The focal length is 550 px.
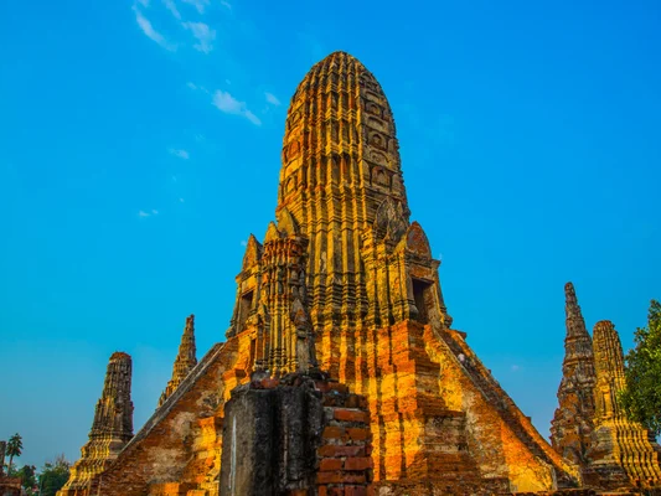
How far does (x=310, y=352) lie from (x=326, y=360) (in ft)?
22.5

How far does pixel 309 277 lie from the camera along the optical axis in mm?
21173

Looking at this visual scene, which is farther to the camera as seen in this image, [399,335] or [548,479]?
[399,335]

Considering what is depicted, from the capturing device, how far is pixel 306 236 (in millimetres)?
22645

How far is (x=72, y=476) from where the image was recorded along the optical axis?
1864 cm

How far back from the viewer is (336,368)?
17843 mm

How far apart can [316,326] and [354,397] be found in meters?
14.5

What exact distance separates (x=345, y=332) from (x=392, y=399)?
10.4 ft

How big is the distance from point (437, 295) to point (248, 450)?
1717cm

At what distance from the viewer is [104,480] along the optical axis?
15147 millimetres

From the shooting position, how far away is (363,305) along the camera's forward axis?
64.8 ft

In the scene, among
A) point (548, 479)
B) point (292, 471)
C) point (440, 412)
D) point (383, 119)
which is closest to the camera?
point (292, 471)

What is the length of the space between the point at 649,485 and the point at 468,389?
5.00 meters

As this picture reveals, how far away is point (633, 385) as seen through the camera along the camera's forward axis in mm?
16101

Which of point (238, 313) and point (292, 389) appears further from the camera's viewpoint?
point (238, 313)

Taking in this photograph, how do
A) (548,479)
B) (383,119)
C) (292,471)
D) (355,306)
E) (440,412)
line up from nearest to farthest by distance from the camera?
1. (292,471)
2. (548,479)
3. (440,412)
4. (355,306)
5. (383,119)

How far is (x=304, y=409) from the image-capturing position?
4.48m

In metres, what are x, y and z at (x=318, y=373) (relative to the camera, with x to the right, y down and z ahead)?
(-0.12, 1.27, 5.56)

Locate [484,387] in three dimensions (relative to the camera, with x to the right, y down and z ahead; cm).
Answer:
(446, 404, 1588)

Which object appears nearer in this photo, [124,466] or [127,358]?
[124,466]

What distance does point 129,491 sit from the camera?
1563 cm

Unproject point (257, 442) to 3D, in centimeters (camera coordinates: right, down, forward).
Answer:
(-56, 150, 426)

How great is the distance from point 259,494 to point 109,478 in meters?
13.3
